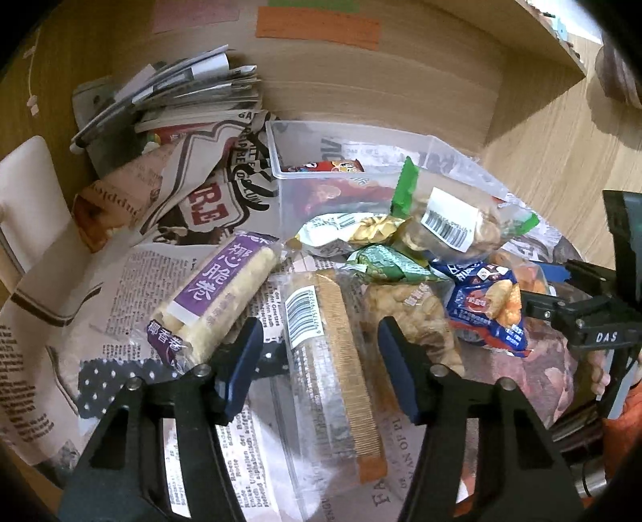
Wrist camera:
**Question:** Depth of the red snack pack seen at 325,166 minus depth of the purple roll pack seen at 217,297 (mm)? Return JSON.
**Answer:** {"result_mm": 130}

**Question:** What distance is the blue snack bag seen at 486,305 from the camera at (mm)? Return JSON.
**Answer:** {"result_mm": 127}

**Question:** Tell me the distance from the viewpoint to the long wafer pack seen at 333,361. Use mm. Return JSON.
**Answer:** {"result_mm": 102}

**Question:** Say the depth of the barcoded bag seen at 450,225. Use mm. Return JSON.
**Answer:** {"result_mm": 128}

